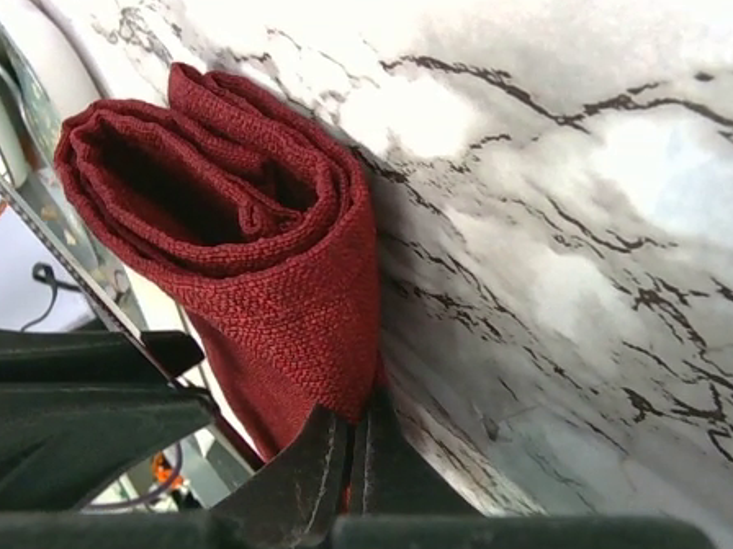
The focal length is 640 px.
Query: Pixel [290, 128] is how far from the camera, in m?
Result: It's about 0.122 metres away.
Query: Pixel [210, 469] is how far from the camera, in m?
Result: It's about 0.605 metres away.
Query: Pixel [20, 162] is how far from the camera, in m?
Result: It's about 0.429 metres away.
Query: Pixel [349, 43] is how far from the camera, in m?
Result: It's about 0.105 metres away.
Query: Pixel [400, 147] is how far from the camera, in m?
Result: It's about 0.107 metres away.
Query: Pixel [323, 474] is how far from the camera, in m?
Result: It's about 0.092 metres away.
